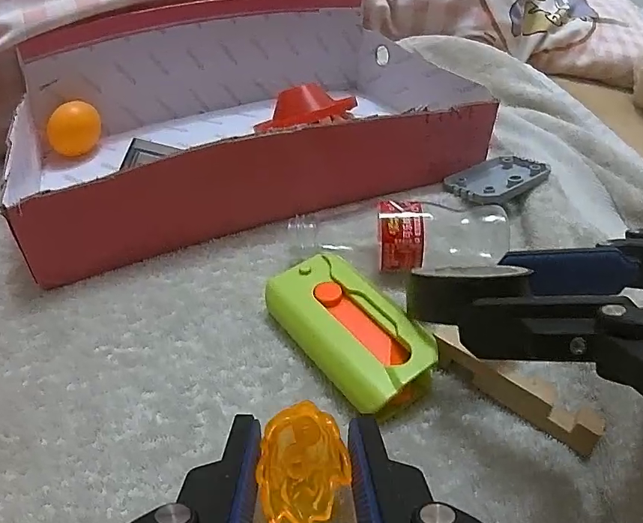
Q: depth from camera for the point at (147, 306)
In inches, please. Digits only.
A: 7.3
Q: What's the depth to the point at (198, 441)? In inches, please. Digits only.
A: 5.5
Q: depth of the point at (173, 329)
In inches, please. Digits only.
A: 6.9
Q: For this image, is the camera closer to the point at (230, 303) or not, when compared with the point at (148, 469)?
A: nope
Q: Find the distance between the point at (446, 499) and the camera. In inches, please. Digits only.
A: 5.0
Q: Depth estimate for the point at (249, 360), please. In inches, please. Digits only.
A: 6.6
